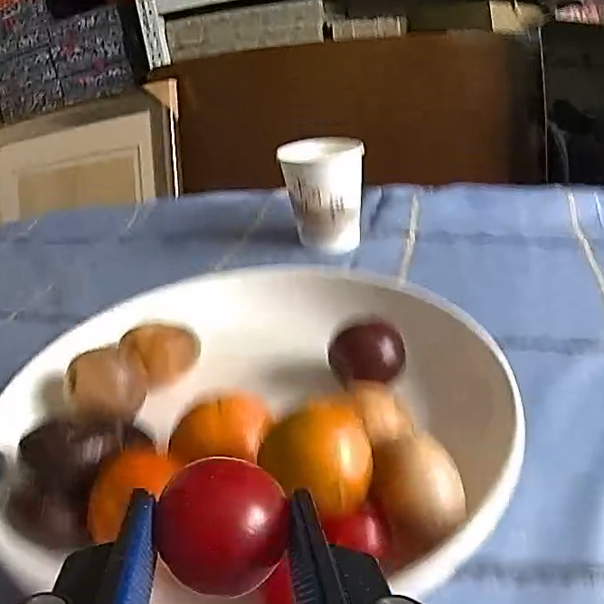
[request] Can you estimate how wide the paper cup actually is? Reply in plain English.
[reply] I'd estimate 6.0 cm.
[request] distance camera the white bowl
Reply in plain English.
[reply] 34.6 cm, roughly.
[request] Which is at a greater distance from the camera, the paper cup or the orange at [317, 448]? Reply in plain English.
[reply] The paper cup is more distant.
